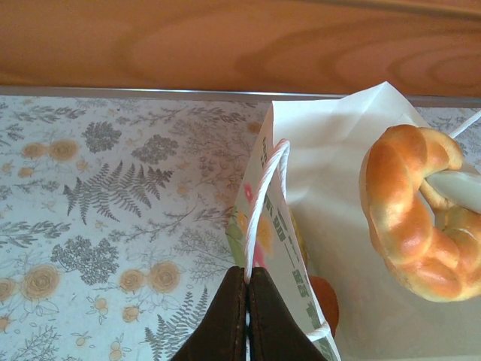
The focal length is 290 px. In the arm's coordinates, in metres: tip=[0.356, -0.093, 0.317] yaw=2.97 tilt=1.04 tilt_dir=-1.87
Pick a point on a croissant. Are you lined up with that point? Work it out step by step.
Croissant: pixel (434, 261)
Where the gripper would land if it went straight down: (193, 340)
Error right in the image ≈ 0.105 m
Error up in the image ≈ 0.021 m
Image right, in the arm's axes = (cos(yaw), sin(yaw)) = (cos(2.97), sin(2.97)) = (-0.985, 0.171)
Image up, in the arm's axes = (-sin(yaw), cos(yaw)) = (-0.171, -0.985)
Move = error right × image right + error up × image up = 0.105 × (-0.985, 0.171) + 0.021 × (-0.171, -0.985) = (-0.107, -0.003) m
New position = tip + move = (0.356, -0.093) + (-0.107, -0.003) = (0.249, -0.096) m
Length of the move = √((-0.107)² + (-0.003)²) = 0.107 m
Lined up (within 0.02 m)? 0.107 ≥ 0.02, so no
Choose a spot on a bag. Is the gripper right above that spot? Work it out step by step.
Bag: pixel (386, 323)
Where the gripper would land if it went straight down: (193, 340)
Error right in the image ≈ 0.172 m
Error up in the image ≈ 0.009 m
Image right, in the arm's axes = (cos(yaw), sin(yaw)) = (cos(2.97), sin(2.97)) = (-0.985, 0.171)
Image up, in the arm's axes = (-sin(yaw), cos(yaw)) = (-0.171, -0.985)
Move = error right × image right + error up × image up = 0.172 × (-0.985, 0.171) + 0.009 × (-0.171, -0.985) = (-0.171, 0.021) m
New position = tip + move = (0.356, -0.093) + (-0.171, 0.021) = (0.185, -0.072) m
Length of the move = √((-0.171)² + 0.021²) = 0.172 m
Lined up (within 0.02 m)? 0.172 ≥ 0.02, so no
